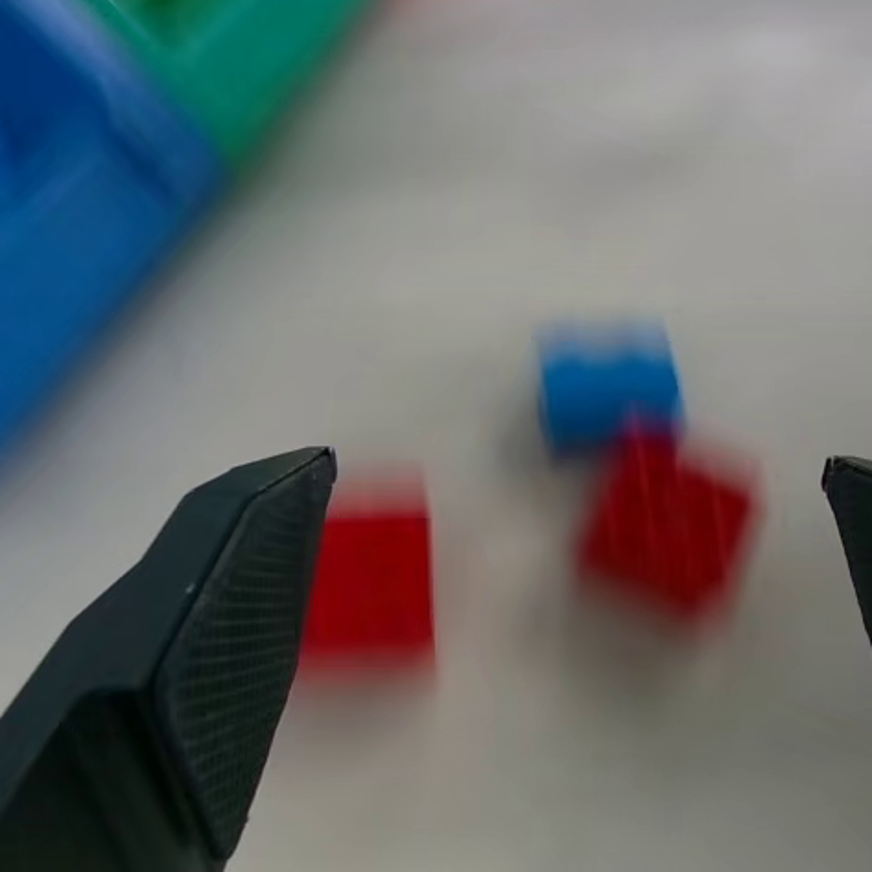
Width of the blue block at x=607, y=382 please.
It's about 3.3 cm across.

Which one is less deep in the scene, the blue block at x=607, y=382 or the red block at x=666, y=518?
The red block sits closer.

